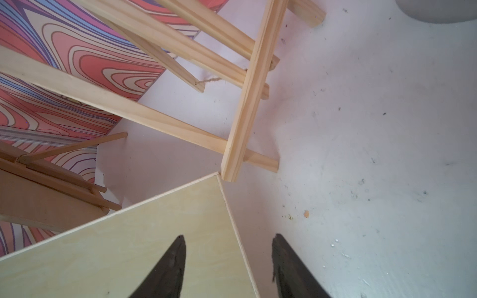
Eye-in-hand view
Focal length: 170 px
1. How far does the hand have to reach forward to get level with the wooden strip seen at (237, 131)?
roughly 0.084 m
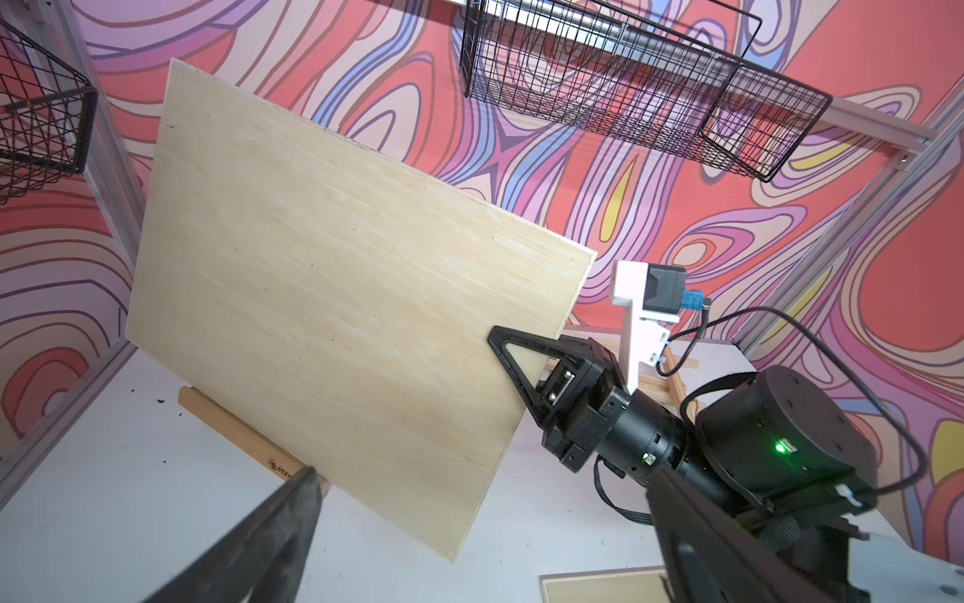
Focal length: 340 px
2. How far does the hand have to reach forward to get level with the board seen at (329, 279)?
roughly 0.202 m
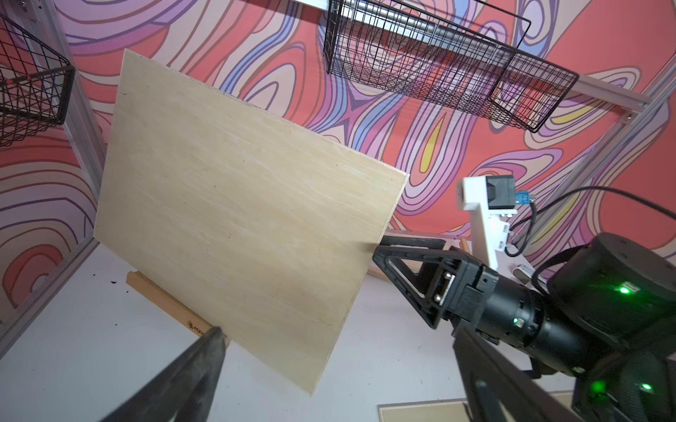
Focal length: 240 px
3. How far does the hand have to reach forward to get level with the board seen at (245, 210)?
roughly 0.197 m
